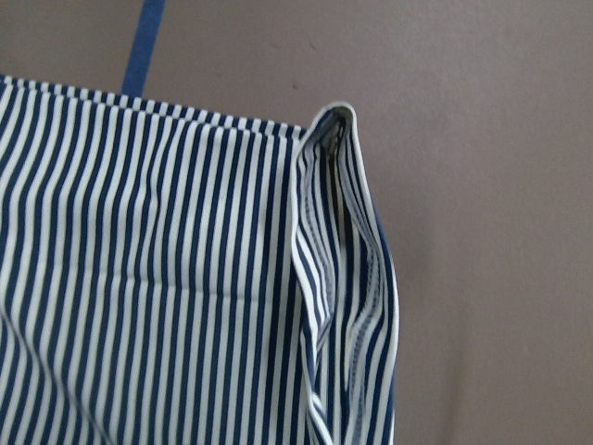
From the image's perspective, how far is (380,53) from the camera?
8.17 inches

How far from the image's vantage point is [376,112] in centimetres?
20.5

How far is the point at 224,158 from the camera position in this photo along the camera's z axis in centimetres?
19.4

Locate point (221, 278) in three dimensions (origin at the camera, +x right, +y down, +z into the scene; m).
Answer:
(-0.033, 0.025, 0.188)

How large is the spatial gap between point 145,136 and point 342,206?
0.095 metres

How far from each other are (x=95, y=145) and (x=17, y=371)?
102 millimetres

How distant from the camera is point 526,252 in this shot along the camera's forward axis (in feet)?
0.671

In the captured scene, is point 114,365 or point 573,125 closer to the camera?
point 114,365

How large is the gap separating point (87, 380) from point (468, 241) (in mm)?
181

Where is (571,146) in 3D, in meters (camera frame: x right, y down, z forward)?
(0.135, -0.037, 0.211)

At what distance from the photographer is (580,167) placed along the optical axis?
211mm

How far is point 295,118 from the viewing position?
0.202m

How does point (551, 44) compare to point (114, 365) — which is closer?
point (114, 365)

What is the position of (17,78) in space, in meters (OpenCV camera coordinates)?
(-0.128, -0.065, 0.194)

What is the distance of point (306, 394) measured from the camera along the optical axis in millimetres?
184

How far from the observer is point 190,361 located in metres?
0.186

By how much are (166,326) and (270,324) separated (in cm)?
4.5

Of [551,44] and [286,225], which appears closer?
[286,225]

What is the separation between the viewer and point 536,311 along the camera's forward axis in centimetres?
20.2

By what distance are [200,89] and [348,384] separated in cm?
14.9

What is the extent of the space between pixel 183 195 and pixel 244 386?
0.290ft
